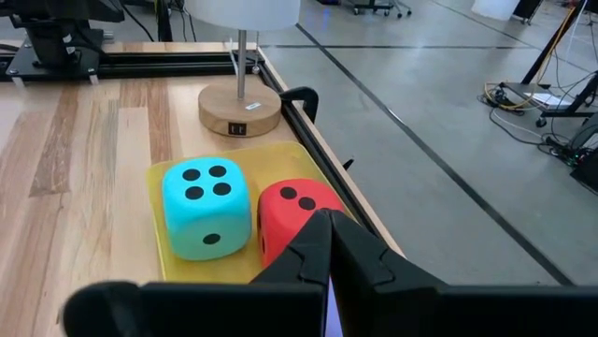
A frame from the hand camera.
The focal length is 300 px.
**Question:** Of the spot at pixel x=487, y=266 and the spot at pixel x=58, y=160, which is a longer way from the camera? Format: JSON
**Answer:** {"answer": "spot at pixel x=487, y=266"}

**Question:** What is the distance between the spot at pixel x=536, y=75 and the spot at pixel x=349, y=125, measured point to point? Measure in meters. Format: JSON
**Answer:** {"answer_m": 2.43}

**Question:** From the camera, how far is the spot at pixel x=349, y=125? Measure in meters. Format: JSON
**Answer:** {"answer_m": 2.15}

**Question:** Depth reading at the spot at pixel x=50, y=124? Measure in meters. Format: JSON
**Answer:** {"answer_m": 0.45}

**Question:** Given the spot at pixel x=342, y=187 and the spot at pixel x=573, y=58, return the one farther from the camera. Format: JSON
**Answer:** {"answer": "spot at pixel x=573, y=58"}

